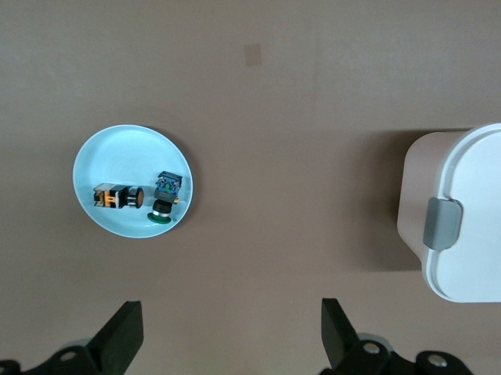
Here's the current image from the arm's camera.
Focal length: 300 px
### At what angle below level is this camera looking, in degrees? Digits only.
74

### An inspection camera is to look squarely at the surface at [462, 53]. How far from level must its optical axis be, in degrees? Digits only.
90

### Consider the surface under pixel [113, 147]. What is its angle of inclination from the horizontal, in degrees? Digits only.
4

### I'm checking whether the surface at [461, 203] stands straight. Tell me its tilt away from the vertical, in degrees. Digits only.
86

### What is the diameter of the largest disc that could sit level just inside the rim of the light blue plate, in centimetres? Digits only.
17.5

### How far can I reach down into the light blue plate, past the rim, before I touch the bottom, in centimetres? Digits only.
1.7

